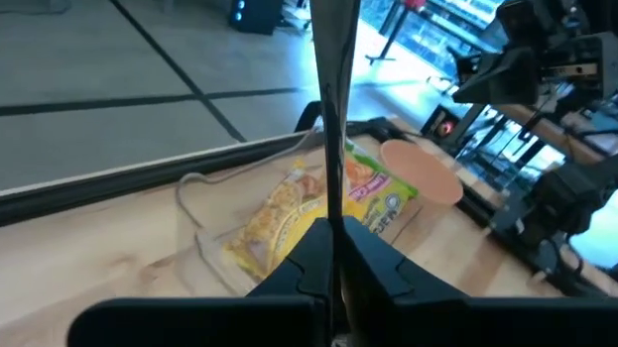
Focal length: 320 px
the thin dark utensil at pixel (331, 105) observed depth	4 inches.
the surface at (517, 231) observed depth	23 inches.
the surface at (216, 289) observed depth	13 inches.
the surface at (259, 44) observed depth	130 inches.
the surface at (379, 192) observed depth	15 inches.
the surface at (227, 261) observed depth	13 inches.
